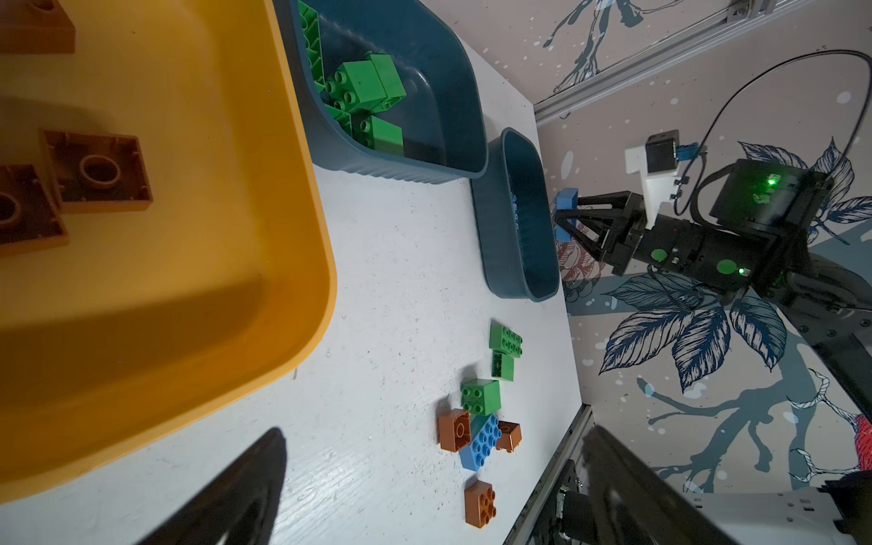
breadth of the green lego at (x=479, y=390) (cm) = 5
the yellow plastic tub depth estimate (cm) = 17
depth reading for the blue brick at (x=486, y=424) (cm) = 38
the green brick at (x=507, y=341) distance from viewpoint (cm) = 45
